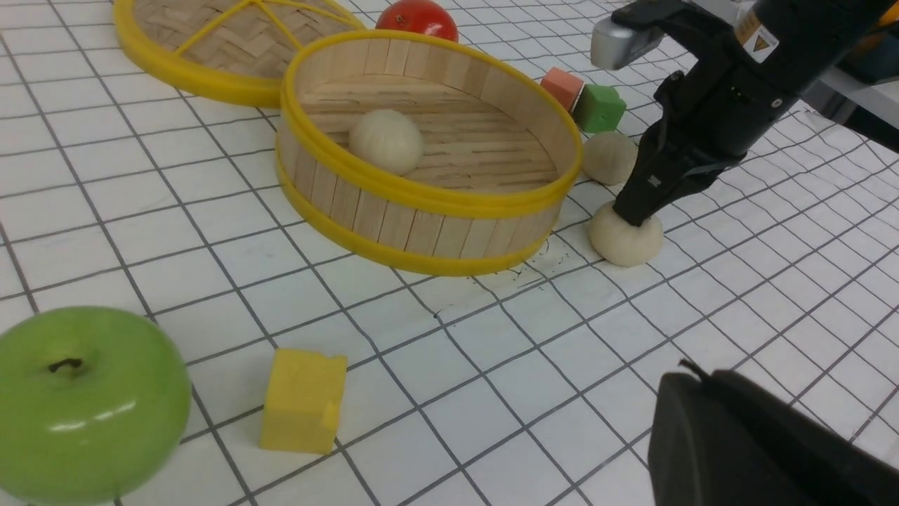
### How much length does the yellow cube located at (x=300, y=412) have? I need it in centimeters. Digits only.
4.7

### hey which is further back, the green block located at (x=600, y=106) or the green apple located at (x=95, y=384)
green block

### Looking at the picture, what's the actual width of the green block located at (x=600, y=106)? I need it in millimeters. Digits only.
46

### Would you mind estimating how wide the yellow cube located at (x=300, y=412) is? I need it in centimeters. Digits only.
3.4

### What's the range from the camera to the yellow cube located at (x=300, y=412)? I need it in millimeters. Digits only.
288

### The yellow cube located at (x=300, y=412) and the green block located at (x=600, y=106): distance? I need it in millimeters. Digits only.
450

